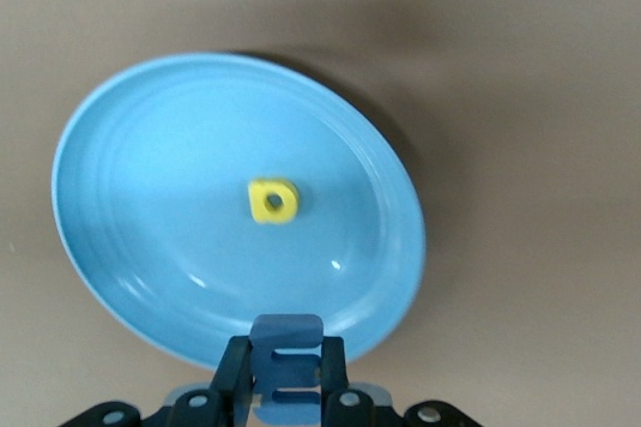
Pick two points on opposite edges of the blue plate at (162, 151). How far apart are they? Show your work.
Actual span ≈ 19.1 cm
Edge pixels: (55, 217), (417, 199)
Span in the image = sqrt((417 - 55)^2 + (217 - 199)^2) = 362 px
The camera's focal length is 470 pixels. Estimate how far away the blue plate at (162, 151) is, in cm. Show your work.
Depth = focal length * actual span / span in the image = 470 * 19.1 / 362 = 24.8 cm
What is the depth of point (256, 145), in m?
0.241
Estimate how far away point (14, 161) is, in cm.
27.3
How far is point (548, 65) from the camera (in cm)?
20.7
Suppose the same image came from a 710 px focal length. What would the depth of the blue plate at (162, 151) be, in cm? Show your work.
Depth = focal length * actual span / span in the image = 710 * 19.1 / 362 = 37.5 cm
